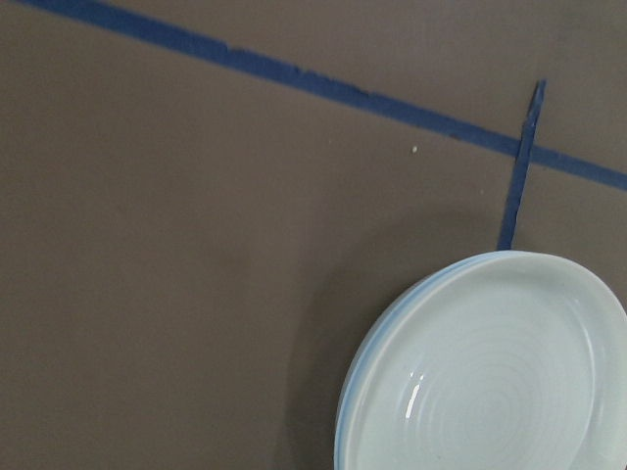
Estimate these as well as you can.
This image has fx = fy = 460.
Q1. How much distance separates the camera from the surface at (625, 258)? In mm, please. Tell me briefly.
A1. 284 mm.

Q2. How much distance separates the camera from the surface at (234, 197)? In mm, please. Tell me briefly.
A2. 204 mm.

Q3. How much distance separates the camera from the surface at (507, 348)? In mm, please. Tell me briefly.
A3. 247 mm.

